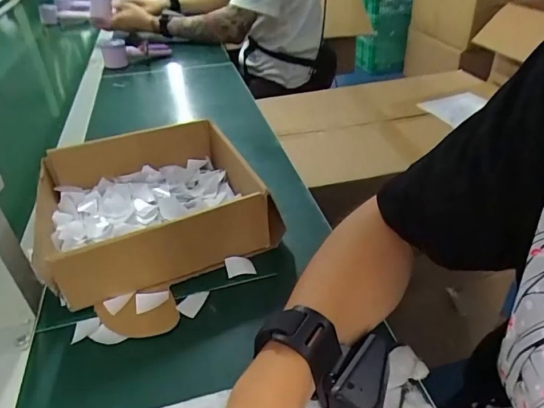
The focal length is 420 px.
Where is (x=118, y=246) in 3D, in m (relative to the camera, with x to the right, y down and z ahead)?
(-0.132, 0.037, 0.362)

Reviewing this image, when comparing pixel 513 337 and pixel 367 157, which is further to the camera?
pixel 367 157

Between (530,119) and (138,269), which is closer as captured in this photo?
(530,119)

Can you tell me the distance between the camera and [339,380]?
269 millimetres

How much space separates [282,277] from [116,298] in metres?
0.158

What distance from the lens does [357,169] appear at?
0.857m

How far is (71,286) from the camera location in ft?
1.209

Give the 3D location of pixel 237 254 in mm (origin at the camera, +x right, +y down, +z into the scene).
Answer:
(-36, 52, 430)

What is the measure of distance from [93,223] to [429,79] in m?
0.891

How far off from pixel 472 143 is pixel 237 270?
0.795ft

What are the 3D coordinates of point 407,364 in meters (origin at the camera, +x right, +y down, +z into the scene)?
(0.106, 0.125, 0.324)

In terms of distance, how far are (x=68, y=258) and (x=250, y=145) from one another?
0.369m

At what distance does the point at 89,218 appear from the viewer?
0.456 metres

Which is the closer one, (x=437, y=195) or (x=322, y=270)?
(x=437, y=195)

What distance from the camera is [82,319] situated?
0.384m

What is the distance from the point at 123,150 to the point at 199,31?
74.2 cm

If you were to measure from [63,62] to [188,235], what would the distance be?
8.373 ft

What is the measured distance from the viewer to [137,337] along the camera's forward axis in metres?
0.362

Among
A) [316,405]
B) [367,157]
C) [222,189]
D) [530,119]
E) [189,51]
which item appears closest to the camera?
[530,119]

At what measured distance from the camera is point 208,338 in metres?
0.357

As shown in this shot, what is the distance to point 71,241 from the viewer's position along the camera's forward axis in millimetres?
425

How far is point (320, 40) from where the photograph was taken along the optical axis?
1334 millimetres

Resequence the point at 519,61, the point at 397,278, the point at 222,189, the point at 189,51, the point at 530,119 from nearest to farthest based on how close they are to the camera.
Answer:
the point at 530,119, the point at 397,278, the point at 222,189, the point at 189,51, the point at 519,61
